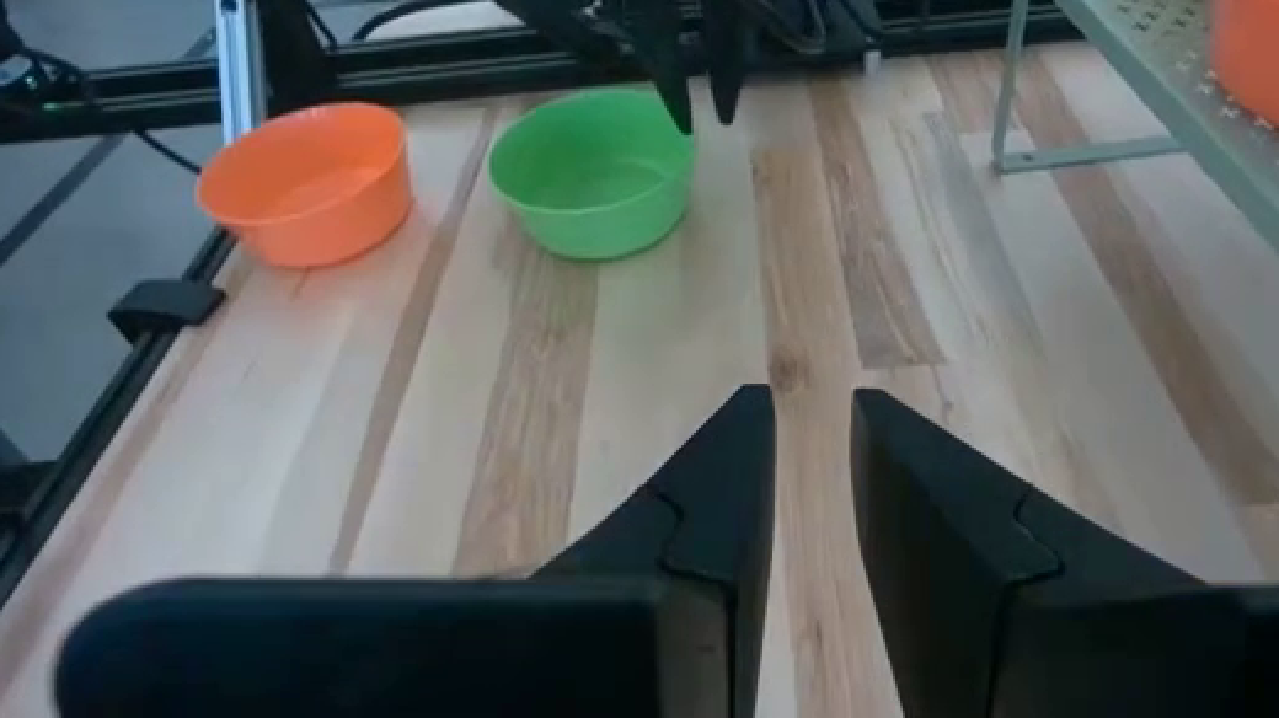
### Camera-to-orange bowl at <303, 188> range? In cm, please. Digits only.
50.0

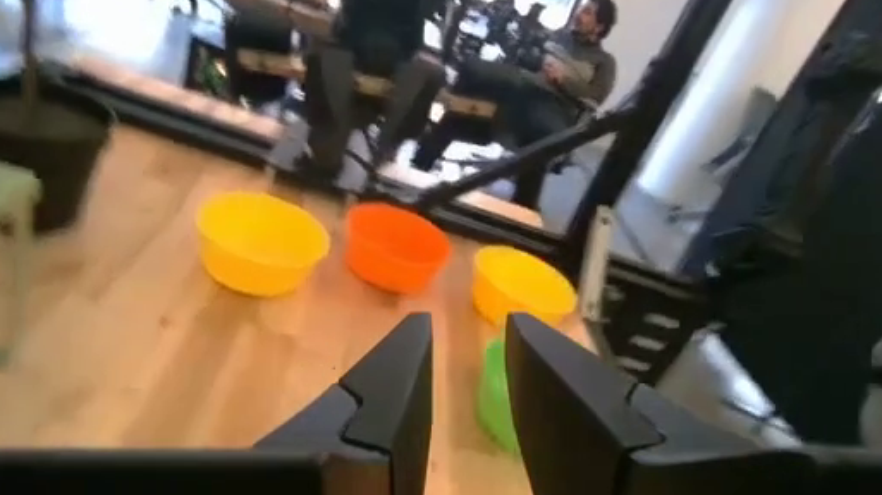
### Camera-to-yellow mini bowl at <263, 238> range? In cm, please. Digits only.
55.7

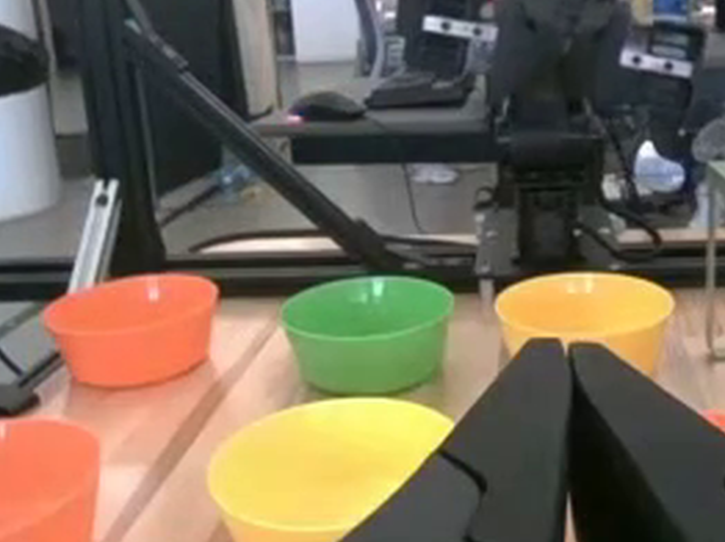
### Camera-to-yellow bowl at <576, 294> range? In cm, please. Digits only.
65.0

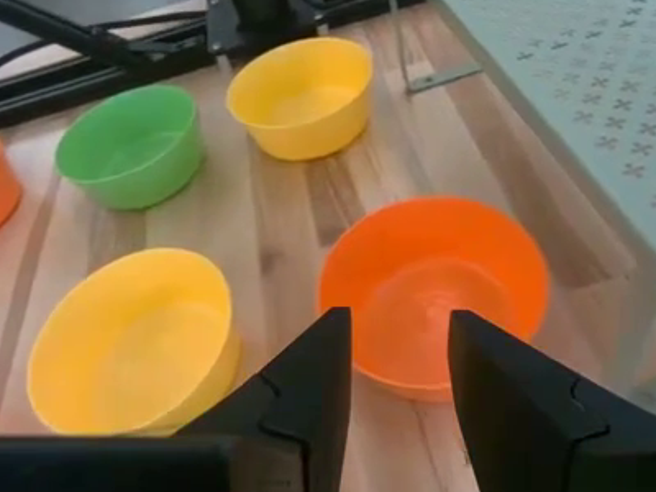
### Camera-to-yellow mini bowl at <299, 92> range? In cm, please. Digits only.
47.6

